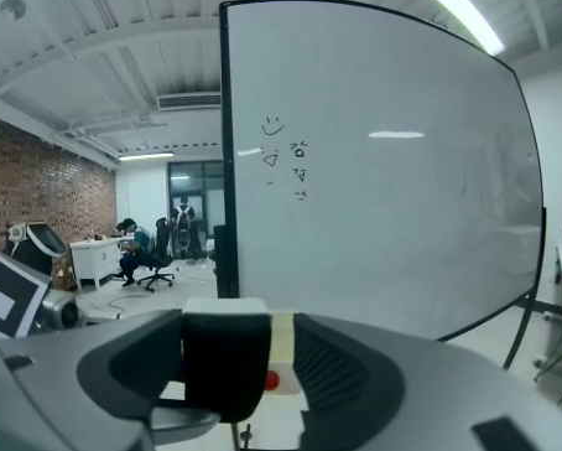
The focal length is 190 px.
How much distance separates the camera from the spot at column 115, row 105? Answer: Its depth is about 156.5 cm.
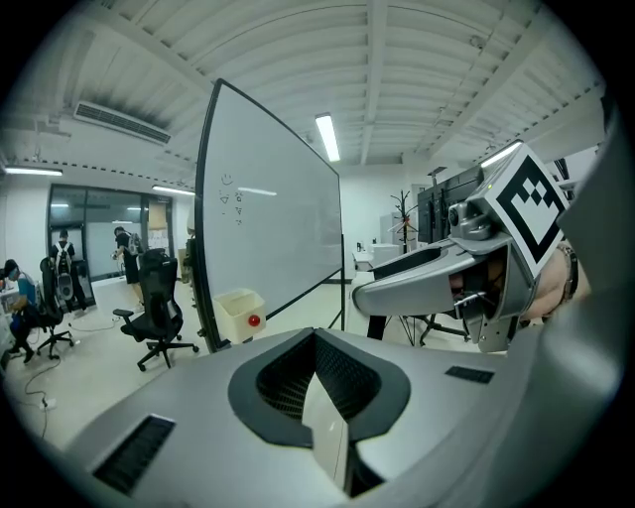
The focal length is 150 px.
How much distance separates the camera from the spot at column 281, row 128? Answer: Its depth is about 60.1 cm.
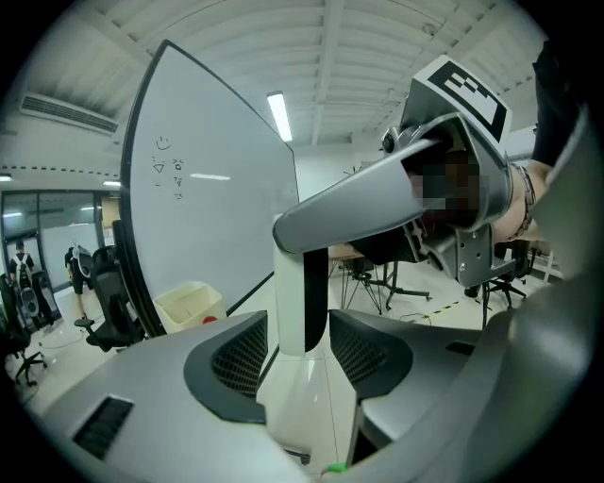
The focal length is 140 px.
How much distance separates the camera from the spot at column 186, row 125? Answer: Its depth is about 26.8 cm.
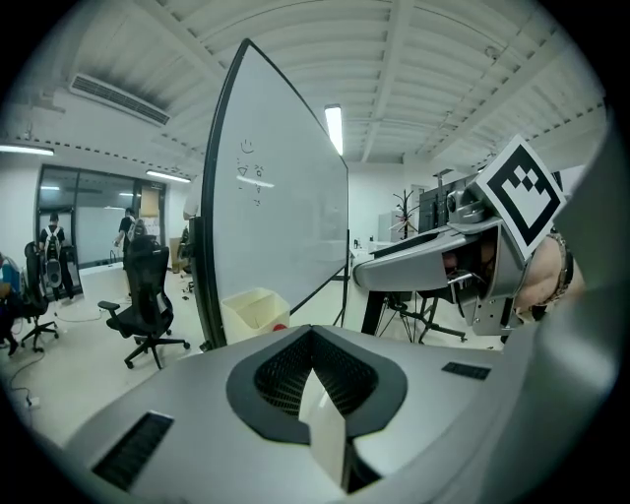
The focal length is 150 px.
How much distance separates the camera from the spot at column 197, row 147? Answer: Its depth is about 234.6 cm.
